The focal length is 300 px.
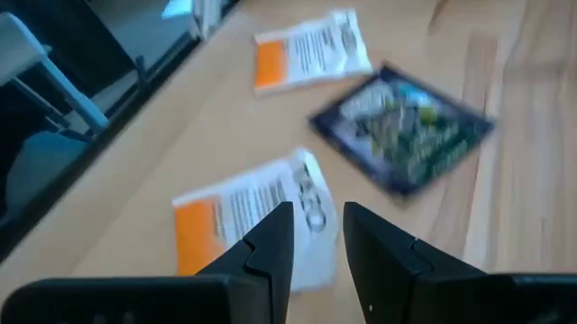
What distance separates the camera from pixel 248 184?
145mm

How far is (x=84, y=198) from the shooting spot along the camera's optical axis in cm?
17.0

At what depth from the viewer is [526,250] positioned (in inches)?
4.07

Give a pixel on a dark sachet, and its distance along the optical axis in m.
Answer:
[399,125], 0.148 m

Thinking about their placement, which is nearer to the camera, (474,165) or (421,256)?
(421,256)

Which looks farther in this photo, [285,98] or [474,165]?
[285,98]

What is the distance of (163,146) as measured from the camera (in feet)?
0.59

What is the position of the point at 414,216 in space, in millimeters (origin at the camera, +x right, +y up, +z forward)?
(51, -22, 120)

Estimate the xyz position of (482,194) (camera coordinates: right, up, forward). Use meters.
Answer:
(0.078, -0.013, 0.119)

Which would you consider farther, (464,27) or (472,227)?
(464,27)

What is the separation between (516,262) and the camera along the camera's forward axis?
0.334 feet

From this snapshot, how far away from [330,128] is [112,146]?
0.14 meters

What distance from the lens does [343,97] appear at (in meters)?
0.17

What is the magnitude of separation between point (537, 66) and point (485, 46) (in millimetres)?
29

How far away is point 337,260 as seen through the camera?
117mm

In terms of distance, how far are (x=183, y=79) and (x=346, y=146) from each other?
13.6 cm

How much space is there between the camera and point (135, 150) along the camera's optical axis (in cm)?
18.4

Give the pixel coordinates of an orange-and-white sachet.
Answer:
[248,221]

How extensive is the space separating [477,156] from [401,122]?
0.121 ft
